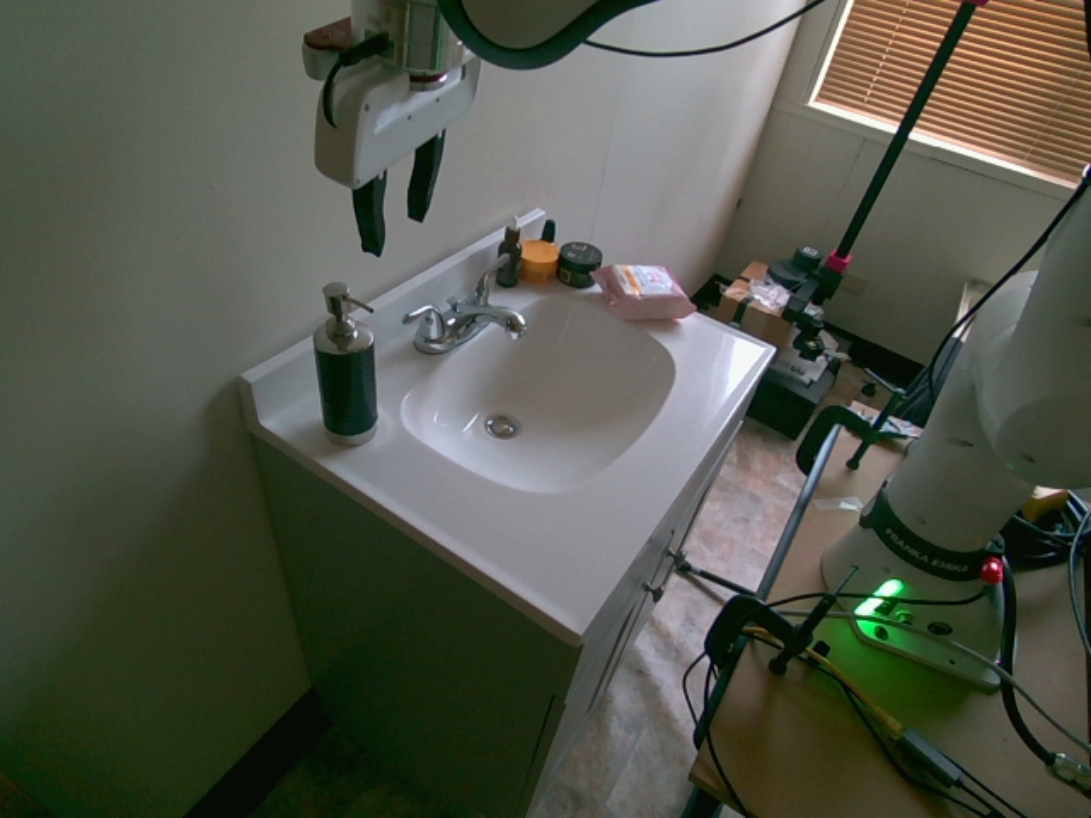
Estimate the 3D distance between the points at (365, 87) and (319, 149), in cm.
6.1
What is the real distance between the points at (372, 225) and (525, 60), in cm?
23.7
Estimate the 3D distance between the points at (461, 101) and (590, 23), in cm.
24.8
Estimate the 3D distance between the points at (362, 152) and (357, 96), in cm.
4.2
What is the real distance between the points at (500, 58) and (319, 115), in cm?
15.6
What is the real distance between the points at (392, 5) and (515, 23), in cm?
13.6
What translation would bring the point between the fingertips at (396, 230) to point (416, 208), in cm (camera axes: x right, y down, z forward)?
1.6, -2.8, 2.3
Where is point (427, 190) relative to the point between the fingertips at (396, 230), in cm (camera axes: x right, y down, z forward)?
3.0, -4.1, 0.3
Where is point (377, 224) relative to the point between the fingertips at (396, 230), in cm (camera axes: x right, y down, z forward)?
-0.3, 1.0, -6.2
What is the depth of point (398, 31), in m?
0.487
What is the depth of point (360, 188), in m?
0.570
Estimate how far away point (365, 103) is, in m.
0.485
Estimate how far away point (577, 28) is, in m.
0.401
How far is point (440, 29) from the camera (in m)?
0.493
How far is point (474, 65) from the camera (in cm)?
60.6
